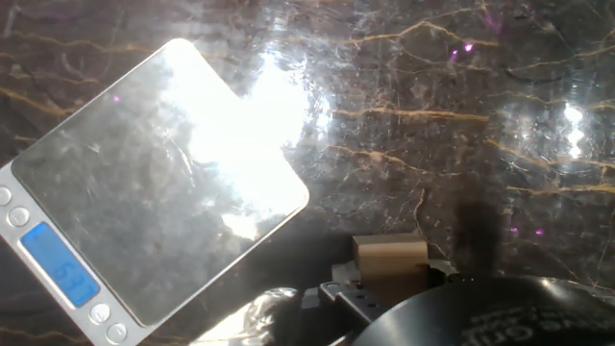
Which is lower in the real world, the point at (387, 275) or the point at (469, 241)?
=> The point at (469, 241)
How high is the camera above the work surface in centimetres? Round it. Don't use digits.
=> Twenty-three centimetres
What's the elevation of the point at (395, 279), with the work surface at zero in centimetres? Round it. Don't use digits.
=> Four centimetres
